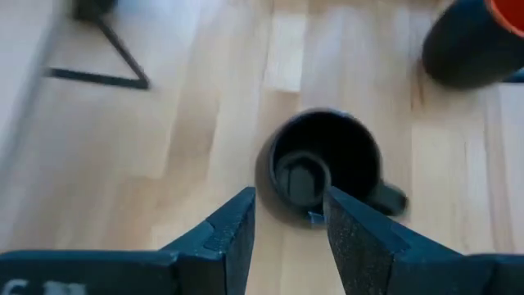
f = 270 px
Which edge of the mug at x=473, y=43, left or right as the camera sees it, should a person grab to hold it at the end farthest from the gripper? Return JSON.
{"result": "right"}
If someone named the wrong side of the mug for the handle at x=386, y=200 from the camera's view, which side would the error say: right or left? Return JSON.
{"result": "right"}
